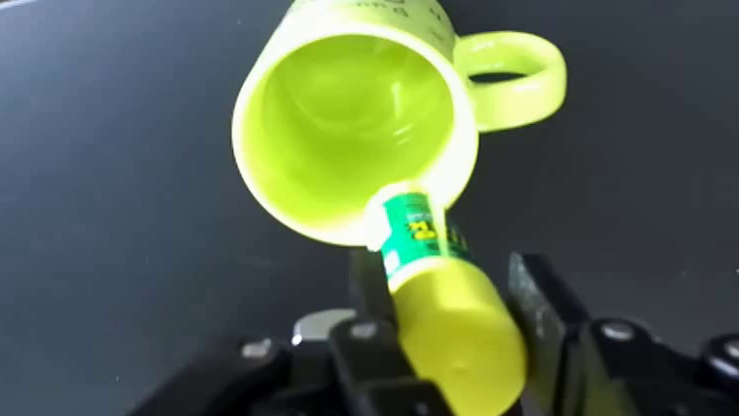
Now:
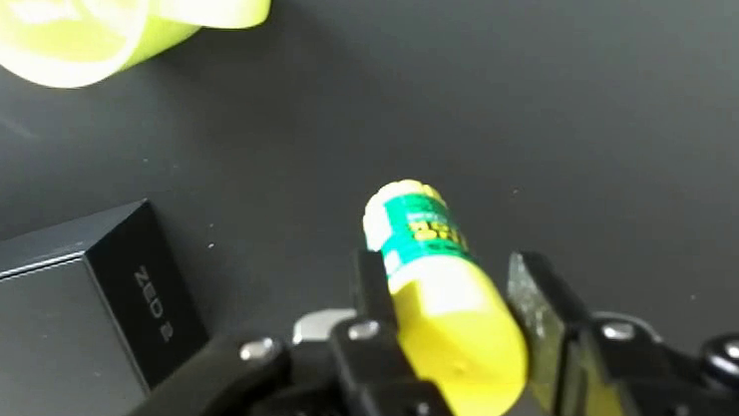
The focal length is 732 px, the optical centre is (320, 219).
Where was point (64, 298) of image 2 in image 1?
out of view
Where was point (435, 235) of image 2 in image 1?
moved
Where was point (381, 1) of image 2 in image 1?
[649, 7]
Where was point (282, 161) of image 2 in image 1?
[564, 203]
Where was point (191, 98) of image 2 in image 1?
hidden
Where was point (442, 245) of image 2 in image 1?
moved
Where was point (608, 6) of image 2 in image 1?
out of view
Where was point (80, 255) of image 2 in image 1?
hidden
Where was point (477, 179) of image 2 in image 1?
out of view
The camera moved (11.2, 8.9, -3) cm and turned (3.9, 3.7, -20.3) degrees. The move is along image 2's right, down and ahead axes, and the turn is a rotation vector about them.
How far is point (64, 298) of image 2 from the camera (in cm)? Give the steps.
In image 1: out of view, so can't triangulate
Depth ≈ 37.5 cm
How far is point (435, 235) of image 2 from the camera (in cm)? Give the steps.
In image 1: it moved, so can't triangulate
Depth ≈ 18.4 cm
